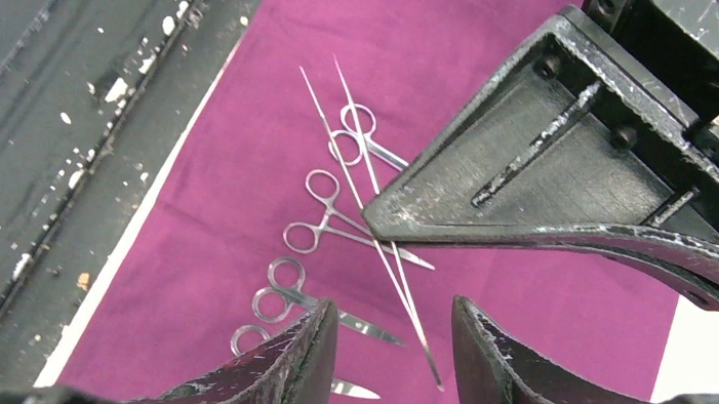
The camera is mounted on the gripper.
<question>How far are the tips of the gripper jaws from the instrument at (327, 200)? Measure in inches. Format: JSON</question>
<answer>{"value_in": 9.1}</answer>
